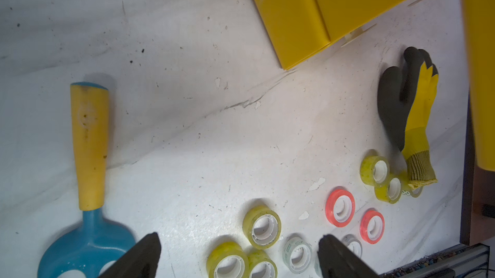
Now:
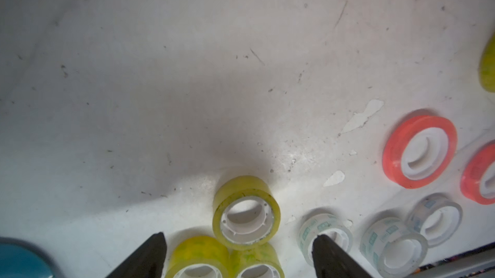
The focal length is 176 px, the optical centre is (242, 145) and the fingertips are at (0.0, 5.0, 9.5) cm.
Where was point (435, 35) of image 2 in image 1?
[343, 155]
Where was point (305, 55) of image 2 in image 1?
[296, 152]
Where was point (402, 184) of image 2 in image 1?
[334, 224]
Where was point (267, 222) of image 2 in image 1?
[273, 233]
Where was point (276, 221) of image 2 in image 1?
[278, 232]
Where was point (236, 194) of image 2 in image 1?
[263, 212]
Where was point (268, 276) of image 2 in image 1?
[266, 276]
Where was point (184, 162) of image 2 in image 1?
[235, 191]
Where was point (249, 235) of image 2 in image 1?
[263, 240]
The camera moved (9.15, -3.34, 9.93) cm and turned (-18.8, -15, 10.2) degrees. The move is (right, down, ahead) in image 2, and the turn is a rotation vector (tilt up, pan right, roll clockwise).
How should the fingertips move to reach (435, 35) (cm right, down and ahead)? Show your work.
Match in image 1: (343, 155)
Lens distortion: small, but non-square pixels can throw off triangulation
Depth ≈ 11.5 cm
Right of the camera ≈ 12.8 cm
Down from the camera ≈ -6.8 cm
Offset = (right, down, depth) - fingertips = (12.8, -6.8, 11.5) - (0.0, 5.0, 9.5) = (12.8, -11.8, 2.0) cm
Is that point where the fingertips would close? no
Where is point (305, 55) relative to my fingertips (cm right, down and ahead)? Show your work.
Match in image 1: (296, 152)
Lens distortion: small
Without the rotation = (296, 152) rotated by (18.8, 15, -10.2) degrees = (352, 73)
Parallax in x = 352 - 305 = 47 px
Pixels from centre = 352 - 242 = 110 px
Depth = (focal length * move right - pixels from centre * move ahead) / parallax = (176 * 9.15 - 110 * 9.93) / 47 = (1610.4 - 1092.3) / 47 = 518.1 / 47 = 11.0 cm
Right of the camera ≈ 4.0 cm
Down from the camera ≈ -5.3 cm
Offset = (right, down, depth) - fingertips = (4.0, -5.3, 11.0) - (0.0, 5.0, 9.5) = (4.0, -10.3, 1.5) cm
Is that point where the fingertips would close? no
